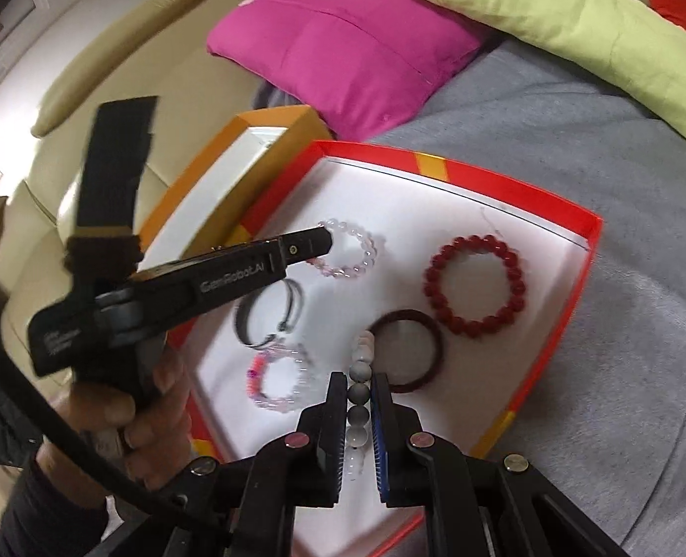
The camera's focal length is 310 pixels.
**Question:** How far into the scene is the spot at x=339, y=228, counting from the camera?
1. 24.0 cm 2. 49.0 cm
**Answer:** 1

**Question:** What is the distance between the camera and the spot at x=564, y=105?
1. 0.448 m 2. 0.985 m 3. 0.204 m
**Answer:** 3

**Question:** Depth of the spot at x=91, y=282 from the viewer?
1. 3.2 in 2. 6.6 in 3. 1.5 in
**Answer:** 1

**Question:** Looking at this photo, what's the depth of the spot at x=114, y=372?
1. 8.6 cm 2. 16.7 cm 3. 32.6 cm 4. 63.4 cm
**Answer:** 1

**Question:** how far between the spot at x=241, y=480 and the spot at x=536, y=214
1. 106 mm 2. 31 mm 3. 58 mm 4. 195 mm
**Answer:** 4

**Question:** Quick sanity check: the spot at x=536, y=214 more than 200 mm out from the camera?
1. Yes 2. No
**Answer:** 2

